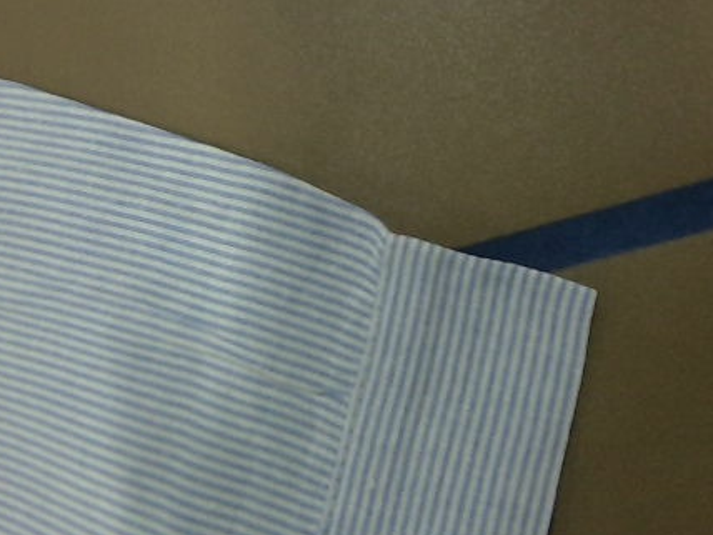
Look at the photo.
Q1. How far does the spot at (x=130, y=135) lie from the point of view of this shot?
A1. I'd estimate 7.4 in.

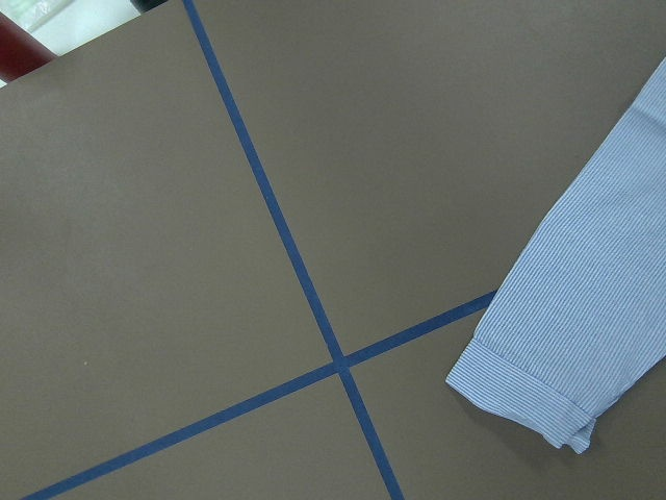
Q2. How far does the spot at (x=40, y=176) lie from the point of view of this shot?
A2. I'd estimate 19.1 in.

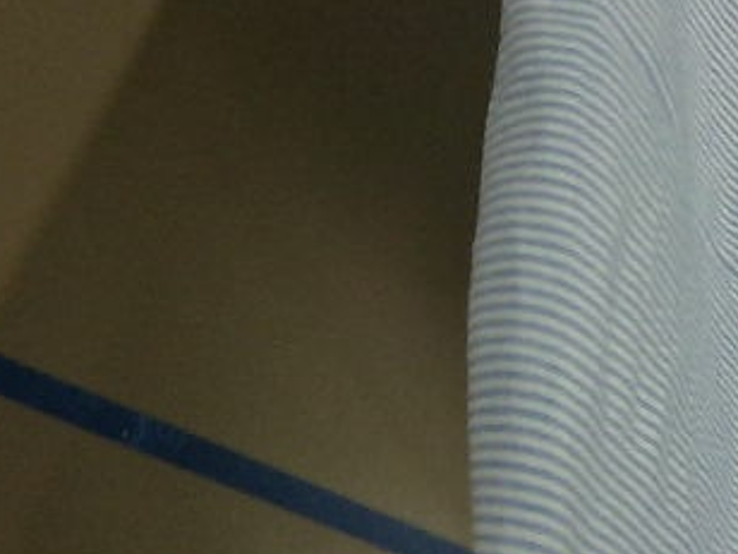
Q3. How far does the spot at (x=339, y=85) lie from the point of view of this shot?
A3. I'd estimate 11.6 in.

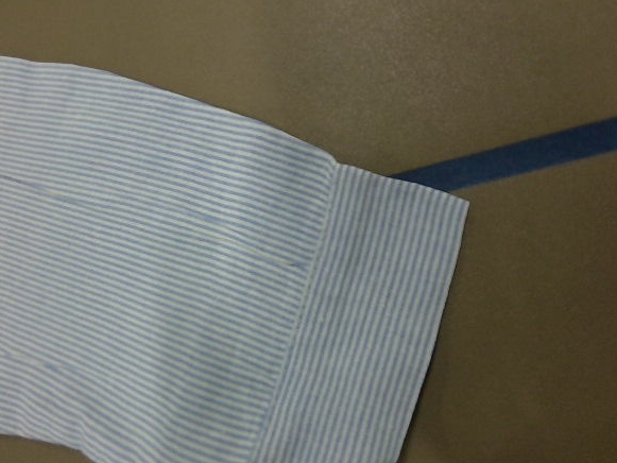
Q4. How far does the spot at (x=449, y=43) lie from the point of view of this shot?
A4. I'd estimate 6.5 in.

